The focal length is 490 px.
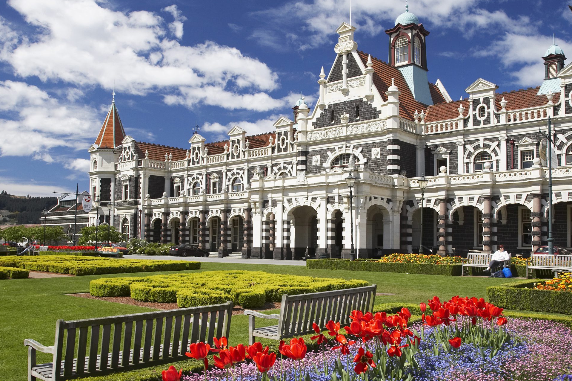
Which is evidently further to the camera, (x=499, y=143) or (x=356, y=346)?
(x=499, y=143)

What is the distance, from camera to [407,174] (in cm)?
3691

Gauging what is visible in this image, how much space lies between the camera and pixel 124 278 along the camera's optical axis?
15756 millimetres

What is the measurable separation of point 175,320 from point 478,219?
32.1 meters

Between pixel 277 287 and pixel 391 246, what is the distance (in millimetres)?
22818

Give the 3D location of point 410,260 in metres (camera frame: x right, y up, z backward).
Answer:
(6.60, -3.70, -25.64)

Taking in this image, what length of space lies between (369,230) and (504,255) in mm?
15747

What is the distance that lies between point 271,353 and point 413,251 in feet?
112

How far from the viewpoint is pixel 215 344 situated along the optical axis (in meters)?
4.86

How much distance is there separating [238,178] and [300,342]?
1843 inches

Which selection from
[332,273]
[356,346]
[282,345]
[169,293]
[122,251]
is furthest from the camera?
[122,251]

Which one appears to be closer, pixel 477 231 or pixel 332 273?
pixel 332 273

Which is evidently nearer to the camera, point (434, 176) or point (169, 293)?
point (169, 293)

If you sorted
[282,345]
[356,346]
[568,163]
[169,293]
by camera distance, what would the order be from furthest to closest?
[568,163] > [169,293] > [356,346] > [282,345]

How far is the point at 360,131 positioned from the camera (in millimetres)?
37564

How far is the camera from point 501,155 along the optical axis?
112ft

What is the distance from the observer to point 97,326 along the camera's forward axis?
17.9ft

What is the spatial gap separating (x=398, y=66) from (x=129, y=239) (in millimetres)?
34065

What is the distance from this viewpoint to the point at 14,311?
1154 cm

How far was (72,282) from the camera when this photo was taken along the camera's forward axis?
19183 millimetres

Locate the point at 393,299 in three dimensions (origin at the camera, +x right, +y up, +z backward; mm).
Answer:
(2926, -2966, -13228)

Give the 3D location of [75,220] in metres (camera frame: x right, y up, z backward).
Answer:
(-23.15, -3.34, -54.69)

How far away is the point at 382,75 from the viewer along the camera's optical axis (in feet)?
130
